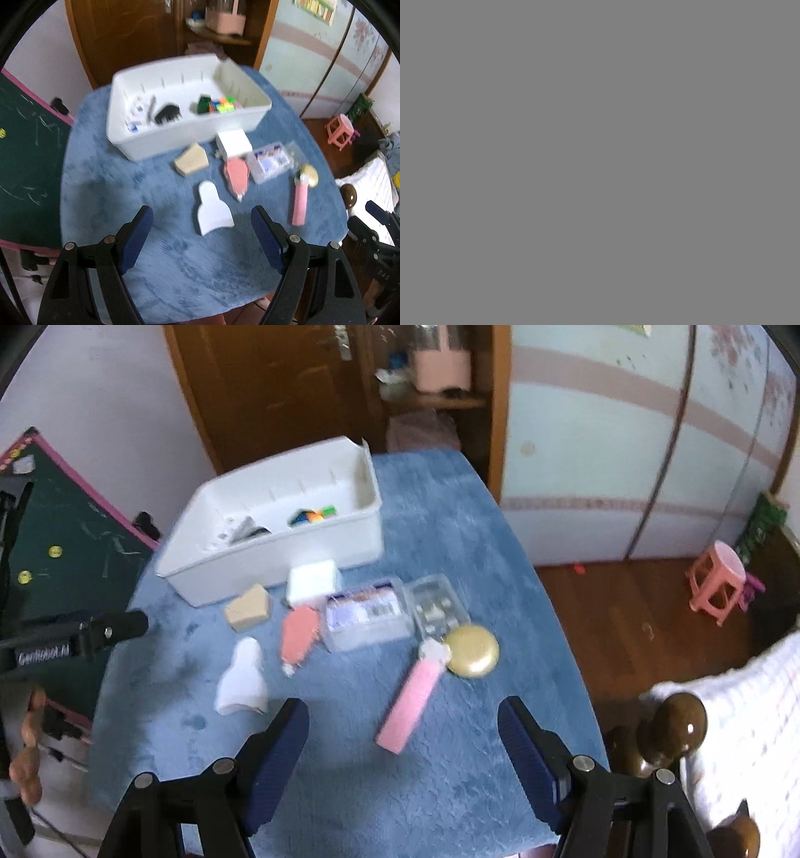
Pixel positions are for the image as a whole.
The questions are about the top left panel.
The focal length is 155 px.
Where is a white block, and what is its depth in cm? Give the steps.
Location: (234, 143)
Endpoints: (217, 147), (249, 140)
Size in pixels = √((249 - 217)² + (147 - 140)²) = 33 px
True size ≈ 6.2 cm
Distance = focal length × true size / size in pixels = 155 × 6.2 / 33 = 29.1 cm
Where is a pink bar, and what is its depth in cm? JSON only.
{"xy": [300, 202], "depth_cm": 23.9}
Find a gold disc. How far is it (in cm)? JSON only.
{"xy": [310, 175], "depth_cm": 26.6}
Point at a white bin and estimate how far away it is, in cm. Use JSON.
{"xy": [175, 140], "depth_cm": 26.2}
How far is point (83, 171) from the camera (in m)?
0.266
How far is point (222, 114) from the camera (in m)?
0.237
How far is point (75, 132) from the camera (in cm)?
31.2
